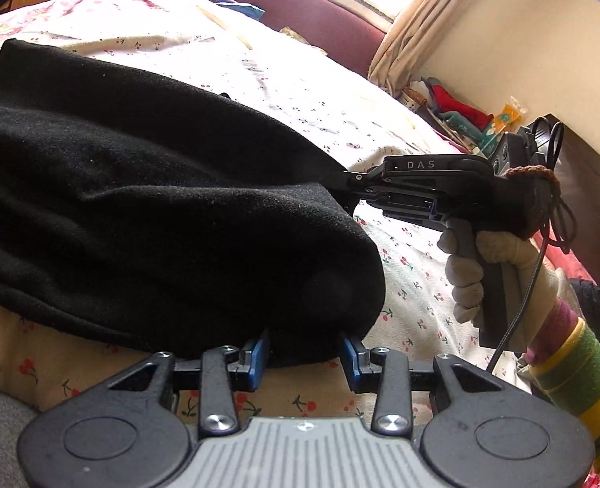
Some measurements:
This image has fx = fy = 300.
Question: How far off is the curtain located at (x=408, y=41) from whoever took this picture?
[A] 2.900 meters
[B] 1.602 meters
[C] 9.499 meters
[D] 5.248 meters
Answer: [B]

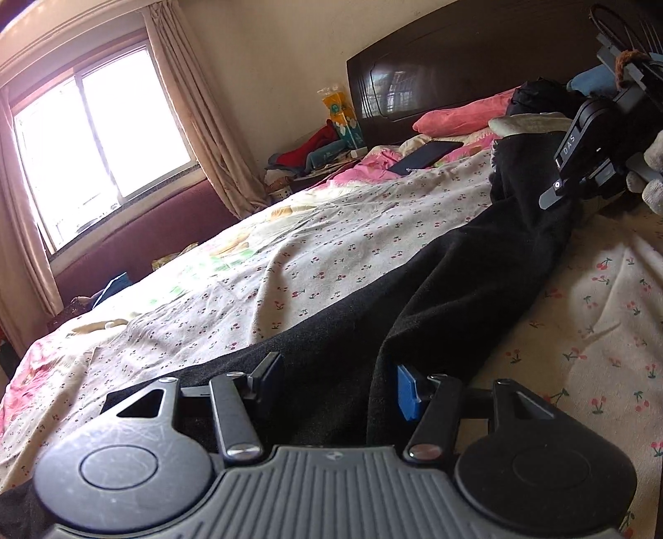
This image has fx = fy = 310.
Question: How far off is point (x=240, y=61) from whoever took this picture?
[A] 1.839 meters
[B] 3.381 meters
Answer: [A]

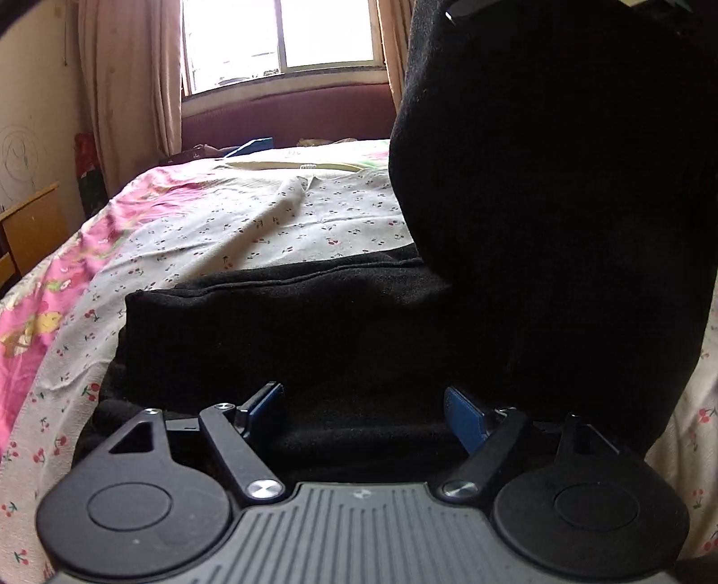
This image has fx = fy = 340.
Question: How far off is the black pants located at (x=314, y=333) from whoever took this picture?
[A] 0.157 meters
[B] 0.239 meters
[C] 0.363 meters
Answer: [A]

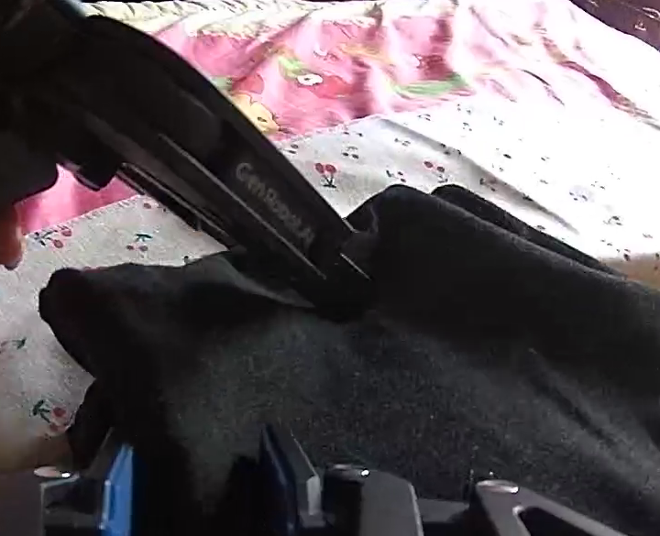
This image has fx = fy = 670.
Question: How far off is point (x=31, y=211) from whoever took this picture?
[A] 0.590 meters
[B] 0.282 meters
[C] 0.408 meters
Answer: [B]

